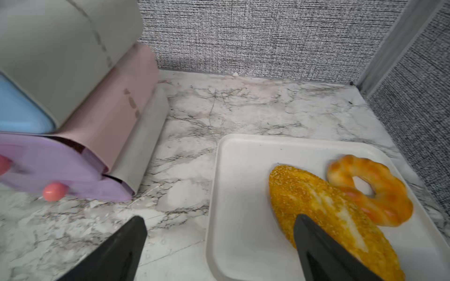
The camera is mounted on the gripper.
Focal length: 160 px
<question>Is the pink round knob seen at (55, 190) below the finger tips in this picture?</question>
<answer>no</answer>
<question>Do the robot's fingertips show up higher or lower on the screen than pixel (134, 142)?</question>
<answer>lower</answer>
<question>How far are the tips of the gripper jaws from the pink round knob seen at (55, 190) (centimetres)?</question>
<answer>25.4 cm</answer>
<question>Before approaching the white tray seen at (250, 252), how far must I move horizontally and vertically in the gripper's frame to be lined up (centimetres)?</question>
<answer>right by 4.1 cm, then down by 13.0 cm</answer>
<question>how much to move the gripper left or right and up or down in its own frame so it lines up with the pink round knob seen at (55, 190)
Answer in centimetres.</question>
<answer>left by 22.4 cm, then down by 7.0 cm</answer>
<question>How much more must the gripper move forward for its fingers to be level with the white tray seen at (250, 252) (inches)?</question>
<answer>2.3 in</answer>
